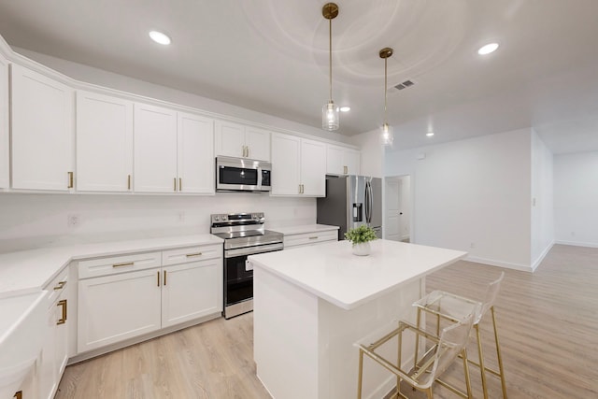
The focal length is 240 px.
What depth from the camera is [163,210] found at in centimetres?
282

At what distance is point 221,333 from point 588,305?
4634 mm

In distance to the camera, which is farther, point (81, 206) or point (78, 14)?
point (81, 206)

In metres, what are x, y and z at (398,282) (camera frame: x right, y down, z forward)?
(0.55, 0.46, 1.29)

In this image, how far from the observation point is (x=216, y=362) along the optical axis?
2025mm

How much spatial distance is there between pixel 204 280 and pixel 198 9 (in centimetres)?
244

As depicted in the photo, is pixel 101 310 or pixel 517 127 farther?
pixel 517 127

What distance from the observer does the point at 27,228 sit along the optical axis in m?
2.12

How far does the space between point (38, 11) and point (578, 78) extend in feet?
16.6

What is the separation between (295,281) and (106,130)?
2.36 metres

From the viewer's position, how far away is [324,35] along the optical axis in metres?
1.92

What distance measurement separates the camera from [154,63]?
7.76 ft

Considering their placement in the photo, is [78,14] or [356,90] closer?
[78,14]

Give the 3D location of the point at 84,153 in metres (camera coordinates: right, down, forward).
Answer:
(-1.97, -0.42, 2.16)

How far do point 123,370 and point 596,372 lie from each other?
3835 millimetres

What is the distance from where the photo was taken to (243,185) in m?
3.07

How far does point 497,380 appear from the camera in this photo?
1819mm

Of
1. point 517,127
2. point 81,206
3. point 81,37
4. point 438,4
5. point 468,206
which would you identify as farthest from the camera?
point 468,206

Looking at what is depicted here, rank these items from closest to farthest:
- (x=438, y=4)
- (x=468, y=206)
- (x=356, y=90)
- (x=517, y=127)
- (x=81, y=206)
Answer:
(x=438, y=4), (x=81, y=206), (x=356, y=90), (x=517, y=127), (x=468, y=206)

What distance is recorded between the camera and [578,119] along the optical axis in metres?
3.95

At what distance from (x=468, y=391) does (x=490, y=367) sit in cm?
115

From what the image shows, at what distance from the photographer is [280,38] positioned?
1.99 meters

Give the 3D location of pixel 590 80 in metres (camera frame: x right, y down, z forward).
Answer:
(3.28, -1.33, 2.65)
